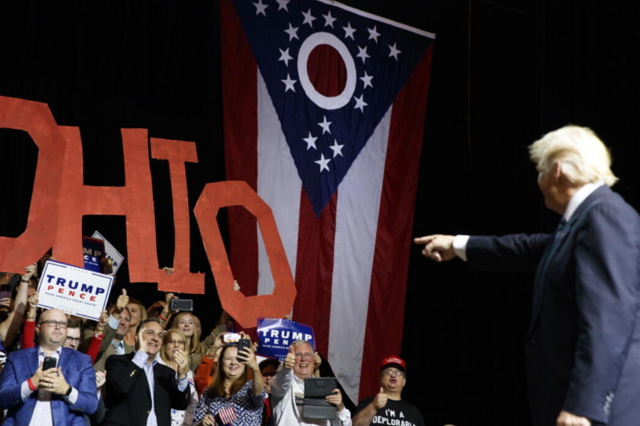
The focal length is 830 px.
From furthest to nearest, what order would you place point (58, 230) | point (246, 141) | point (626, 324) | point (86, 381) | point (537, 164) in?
point (246, 141)
point (58, 230)
point (86, 381)
point (537, 164)
point (626, 324)

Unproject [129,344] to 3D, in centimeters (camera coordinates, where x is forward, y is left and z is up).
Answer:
(568, 130, -90)

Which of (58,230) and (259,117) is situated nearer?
(58,230)

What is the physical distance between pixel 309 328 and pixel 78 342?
1.53m

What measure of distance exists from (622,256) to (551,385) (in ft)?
1.18

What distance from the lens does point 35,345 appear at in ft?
15.6

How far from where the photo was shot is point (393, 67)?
26.0ft

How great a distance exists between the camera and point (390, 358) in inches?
240

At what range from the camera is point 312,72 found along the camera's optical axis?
24.5 ft

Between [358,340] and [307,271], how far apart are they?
78cm

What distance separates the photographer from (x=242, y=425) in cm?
482

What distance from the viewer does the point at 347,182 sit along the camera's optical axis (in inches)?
295

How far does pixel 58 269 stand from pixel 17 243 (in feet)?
2.35

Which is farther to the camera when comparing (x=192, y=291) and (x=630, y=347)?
(x=192, y=291)

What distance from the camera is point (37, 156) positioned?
22.6 ft

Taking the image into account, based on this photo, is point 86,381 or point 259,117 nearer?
point 86,381

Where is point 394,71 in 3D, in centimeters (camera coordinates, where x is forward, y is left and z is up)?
(791, -71, 135)

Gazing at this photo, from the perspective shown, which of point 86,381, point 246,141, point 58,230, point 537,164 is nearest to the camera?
point 537,164

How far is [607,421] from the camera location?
1.87 metres

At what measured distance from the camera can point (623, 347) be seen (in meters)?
1.88

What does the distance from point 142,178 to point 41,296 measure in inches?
65.0

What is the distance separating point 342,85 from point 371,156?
0.70 meters

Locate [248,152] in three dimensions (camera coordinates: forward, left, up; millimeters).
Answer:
(6959, 600, 509)
